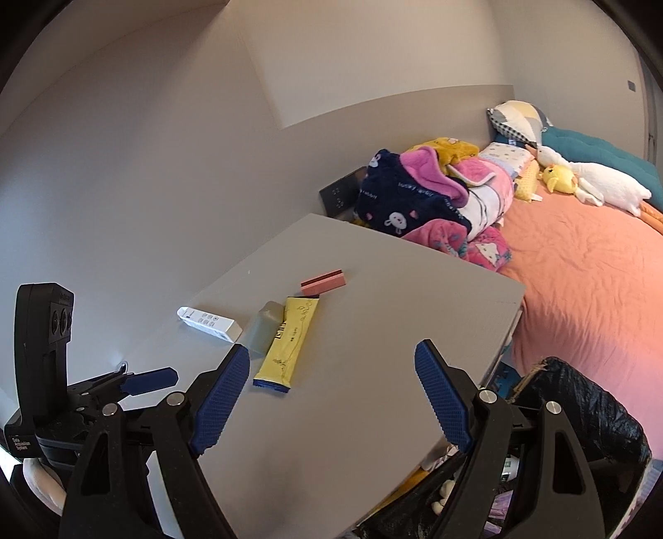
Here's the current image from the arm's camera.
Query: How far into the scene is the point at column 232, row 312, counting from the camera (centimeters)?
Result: 40.9 cm
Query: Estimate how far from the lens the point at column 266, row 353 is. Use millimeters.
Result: 315 mm
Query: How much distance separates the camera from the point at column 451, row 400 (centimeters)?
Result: 7.6 cm
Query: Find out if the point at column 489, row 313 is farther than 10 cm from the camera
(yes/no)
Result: yes
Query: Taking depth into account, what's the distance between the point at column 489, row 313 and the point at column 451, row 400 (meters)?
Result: 0.240 m
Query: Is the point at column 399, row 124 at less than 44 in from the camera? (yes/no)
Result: yes
